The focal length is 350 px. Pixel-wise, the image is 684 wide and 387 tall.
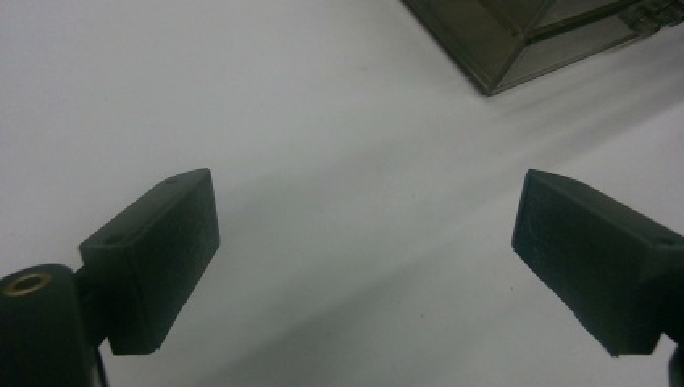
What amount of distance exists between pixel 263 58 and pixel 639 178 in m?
0.197

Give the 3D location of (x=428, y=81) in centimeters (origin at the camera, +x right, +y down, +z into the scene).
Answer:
(4.5, -5.9, 18.3)

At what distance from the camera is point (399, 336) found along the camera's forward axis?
0.410ft

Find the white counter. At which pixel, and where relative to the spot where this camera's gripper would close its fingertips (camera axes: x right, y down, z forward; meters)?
(323, 121), offset (-0.019, -0.036, 0.052)

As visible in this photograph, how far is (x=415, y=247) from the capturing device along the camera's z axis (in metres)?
0.141

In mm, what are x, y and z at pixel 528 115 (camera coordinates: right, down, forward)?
(97, -41, 181)

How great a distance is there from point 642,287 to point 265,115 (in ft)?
0.471

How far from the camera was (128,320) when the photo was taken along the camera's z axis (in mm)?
64

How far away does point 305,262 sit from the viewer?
0.133 m

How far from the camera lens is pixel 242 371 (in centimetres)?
11.4

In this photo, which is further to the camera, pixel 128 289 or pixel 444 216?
pixel 444 216

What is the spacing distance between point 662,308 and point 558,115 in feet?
0.485

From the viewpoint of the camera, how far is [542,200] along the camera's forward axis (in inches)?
3.38

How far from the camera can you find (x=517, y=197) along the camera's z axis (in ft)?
0.517

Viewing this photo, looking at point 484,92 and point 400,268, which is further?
point 484,92

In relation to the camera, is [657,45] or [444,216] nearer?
[444,216]

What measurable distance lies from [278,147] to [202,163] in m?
0.032

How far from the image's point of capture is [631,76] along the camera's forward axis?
207 millimetres
